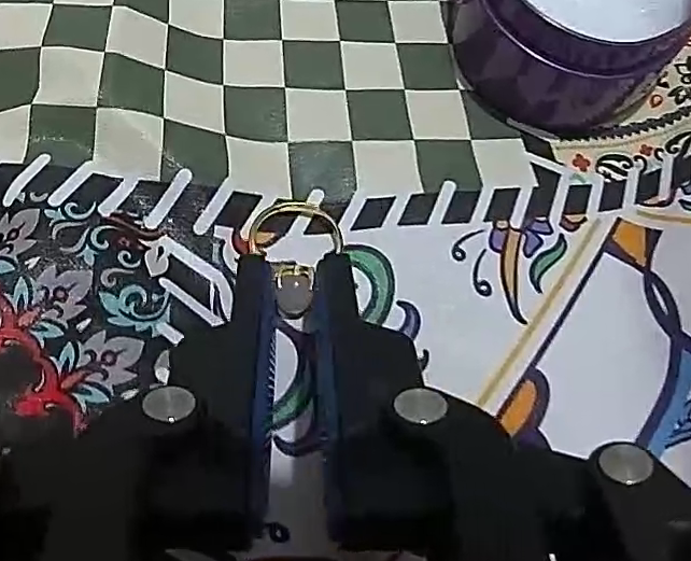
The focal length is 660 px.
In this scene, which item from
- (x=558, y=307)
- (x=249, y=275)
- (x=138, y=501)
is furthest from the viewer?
(x=558, y=307)

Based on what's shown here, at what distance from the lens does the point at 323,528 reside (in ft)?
0.352

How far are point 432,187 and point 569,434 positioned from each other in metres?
0.063

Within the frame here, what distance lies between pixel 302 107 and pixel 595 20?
76mm

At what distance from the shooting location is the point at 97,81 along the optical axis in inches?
5.13

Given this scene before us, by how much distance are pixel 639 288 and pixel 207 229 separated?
3.74 inches

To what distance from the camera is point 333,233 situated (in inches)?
5.50

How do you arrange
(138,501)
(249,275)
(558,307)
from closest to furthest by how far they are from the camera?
(138,501) → (249,275) → (558,307)

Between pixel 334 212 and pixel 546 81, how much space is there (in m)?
0.059

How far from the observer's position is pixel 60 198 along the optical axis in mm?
122

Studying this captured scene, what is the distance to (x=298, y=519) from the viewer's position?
10.7cm

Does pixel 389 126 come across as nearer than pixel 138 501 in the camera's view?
No

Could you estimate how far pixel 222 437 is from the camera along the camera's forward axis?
0.269 ft

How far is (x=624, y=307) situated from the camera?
0.452 feet

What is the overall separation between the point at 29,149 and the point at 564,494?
116 mm

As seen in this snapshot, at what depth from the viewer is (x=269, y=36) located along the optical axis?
0.513 ft

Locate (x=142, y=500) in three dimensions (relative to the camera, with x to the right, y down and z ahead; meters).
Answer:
(-0.022, 0.026, 0.071)

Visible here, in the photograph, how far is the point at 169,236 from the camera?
128 mm

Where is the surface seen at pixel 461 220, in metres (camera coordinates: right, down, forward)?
(0.026, -0.013, 0.146)

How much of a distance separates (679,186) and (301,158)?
9.3cm

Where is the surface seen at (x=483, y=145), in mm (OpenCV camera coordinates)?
(34, -32, 156)

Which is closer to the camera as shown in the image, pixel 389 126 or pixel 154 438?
pixel 154 438

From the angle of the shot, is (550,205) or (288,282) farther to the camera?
(550,205)
